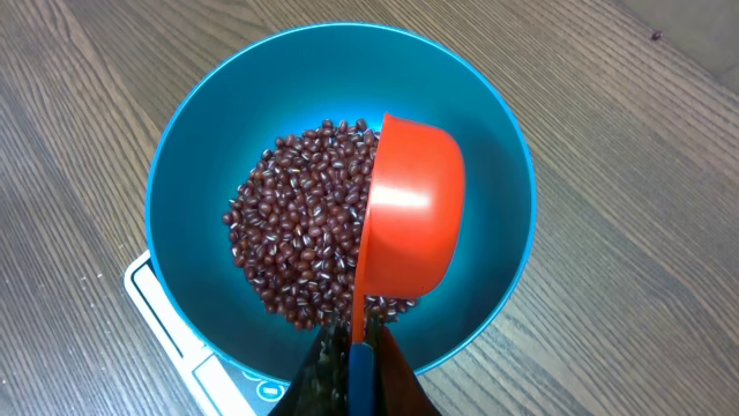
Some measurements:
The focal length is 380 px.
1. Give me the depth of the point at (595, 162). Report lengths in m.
0.273
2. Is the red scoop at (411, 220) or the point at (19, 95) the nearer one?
red scoop at (411, 220)
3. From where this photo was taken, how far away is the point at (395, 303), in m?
0.200
